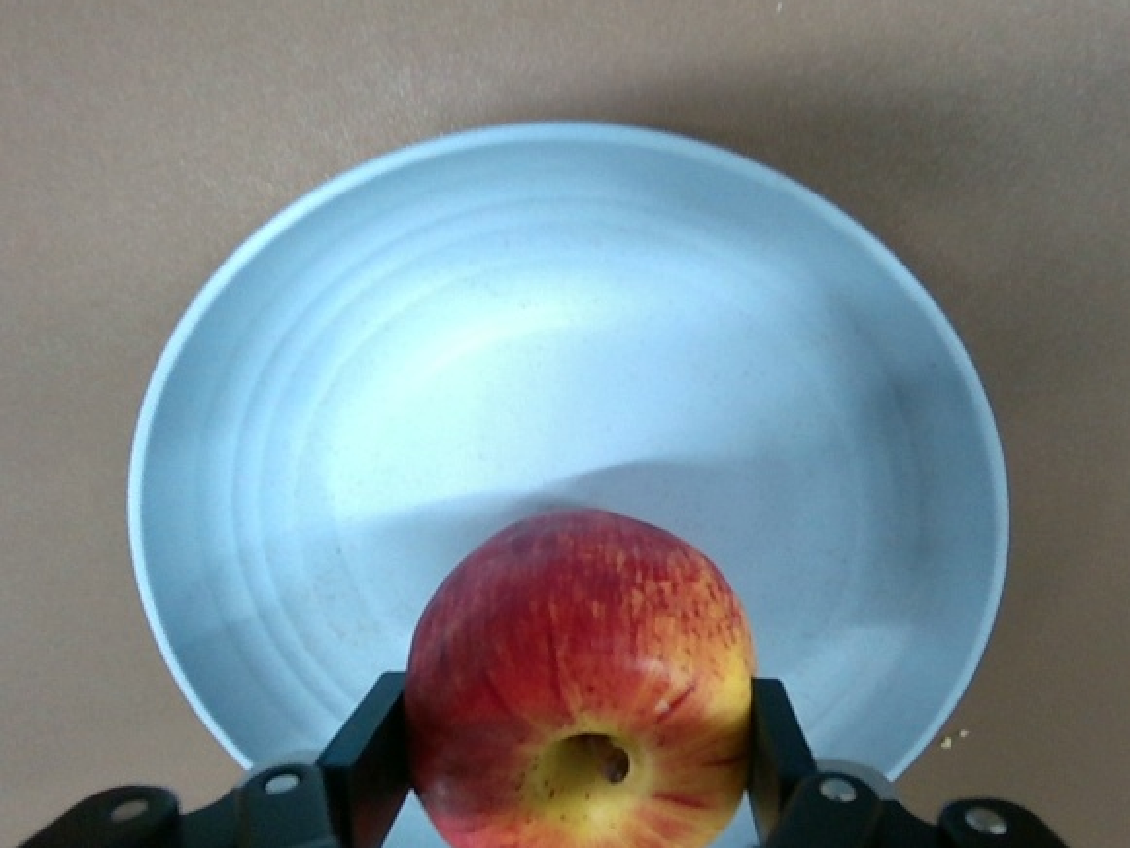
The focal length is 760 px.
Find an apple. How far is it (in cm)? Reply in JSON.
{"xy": [580, 703], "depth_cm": 13.0}
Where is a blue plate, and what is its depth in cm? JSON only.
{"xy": [294, 424], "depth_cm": 17.9}
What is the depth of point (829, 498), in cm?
18.4
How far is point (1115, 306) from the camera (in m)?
0.179
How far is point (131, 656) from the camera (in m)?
0.213
